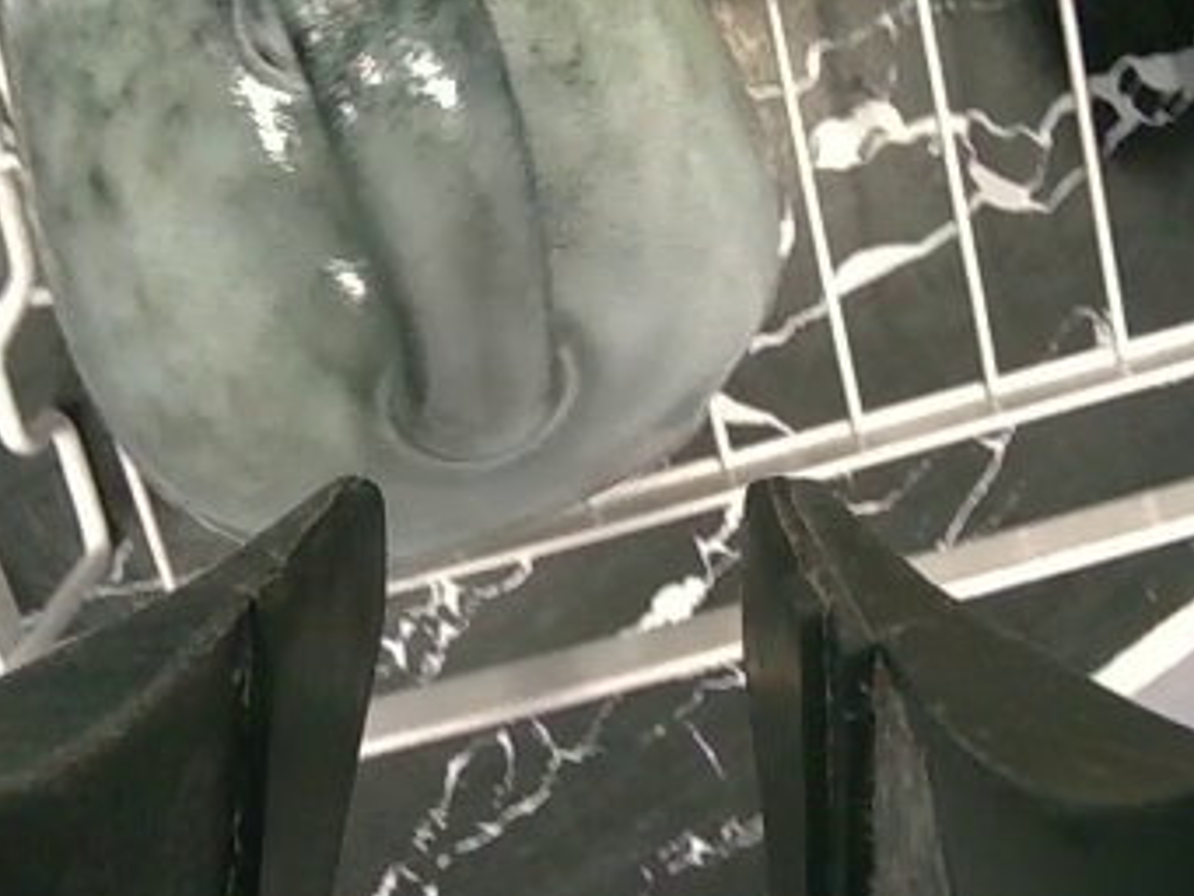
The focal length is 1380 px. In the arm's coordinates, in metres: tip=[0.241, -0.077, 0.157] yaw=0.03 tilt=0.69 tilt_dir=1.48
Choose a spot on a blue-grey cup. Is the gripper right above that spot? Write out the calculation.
Blue-grey cup: pixel (393, 131)
Going straight down, the gripper lands at: (556, 463)
Offset right in the image ≈ -0.017 m
Offset up in the image ≈ 0.041 m
Image right, in the arm's axes = (cos(yaw), sin(yaw)) = (cos(0.03), sin(0.03)) = (1.000, 0.030)
Image up, in the arm's axes = (-sin(yaw), cos(yaw)) = (-0.030, 1.000)
Move = offset right × image right + offset up × image up = -0.017 × (1.000, 0.030) + 0.041 × (-0.030, 1.000) = (-0.018, 0.040) m
Goal = tip + move = (0.241, -0.077) + (-0.018, 0.040) = (0.223, -0.037) m
Length of the move = √((-0.018)² + 0.040²) = 0.044 m
Lined up (within 0.02 m)? 0.044 ≥ 0.02, so no
